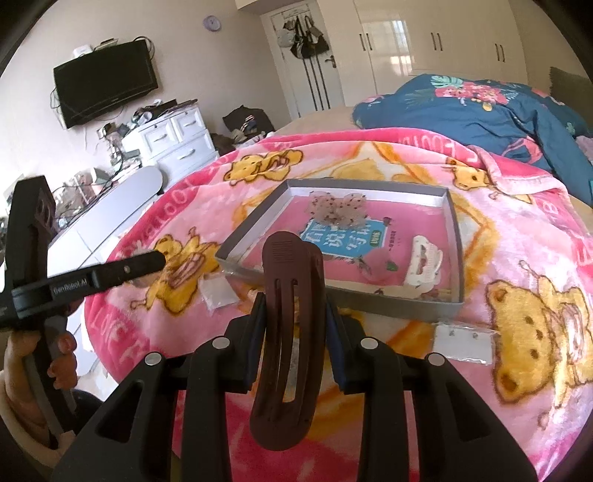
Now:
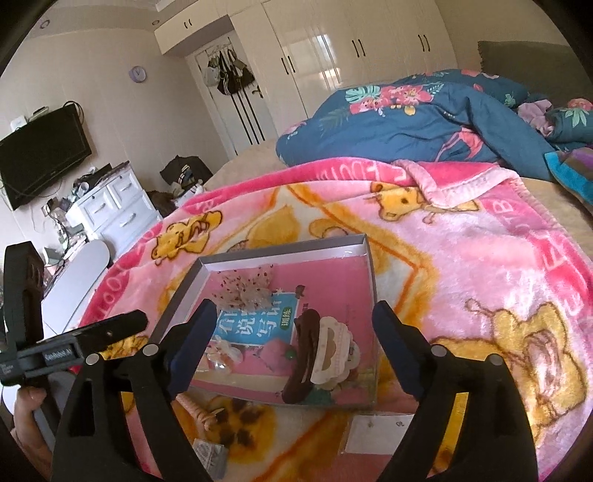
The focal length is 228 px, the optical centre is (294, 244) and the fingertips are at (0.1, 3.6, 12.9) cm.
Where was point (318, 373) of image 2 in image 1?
[413, 276]
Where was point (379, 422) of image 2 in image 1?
[459, 334]
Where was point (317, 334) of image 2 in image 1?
[412, 247]
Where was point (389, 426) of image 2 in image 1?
[468, 337]
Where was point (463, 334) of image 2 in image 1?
[517, 283]
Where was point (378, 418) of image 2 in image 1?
[457, 330]
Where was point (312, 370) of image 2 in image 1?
[407, 273]
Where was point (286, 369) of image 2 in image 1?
[379, 277]
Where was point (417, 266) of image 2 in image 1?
[484, 226]
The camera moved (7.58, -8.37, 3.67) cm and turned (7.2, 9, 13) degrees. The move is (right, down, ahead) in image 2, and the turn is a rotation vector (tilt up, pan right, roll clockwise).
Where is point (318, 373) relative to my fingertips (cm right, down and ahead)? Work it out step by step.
In image 1: (413, 276)
Lens distortion: too large to triangulate
Depth by eye ≈ 18.9 cm
Right of the camera ≈ 2.3 cm
Down from the camera ≈ 12.2 cm
From the fingertips = (right, down, depth) - fingertips = (2.3, 12.2, 18.9) - (0.1, 3.6, 12.9) = (2.2, 8.6, 6.0) cm
Would the fingertips close on that exact spot? no
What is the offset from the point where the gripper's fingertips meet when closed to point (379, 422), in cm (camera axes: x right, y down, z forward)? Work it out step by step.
In image 1: (459, 334)
Lens distortion: too large to triangulate
Depth by eye ≈ 14.3 cm
Right of the camera ≈ 7.4 cm
Down from the camera ≈ 15.6 cm
From the fingertips = (right, down, depth) - fingertips = (7.4, 15.6, 14.3) - (0.1, 3.6, 12.9) = (7.3, 12.0, 1.4) cm
Would the fingertips close on that exact spot? no
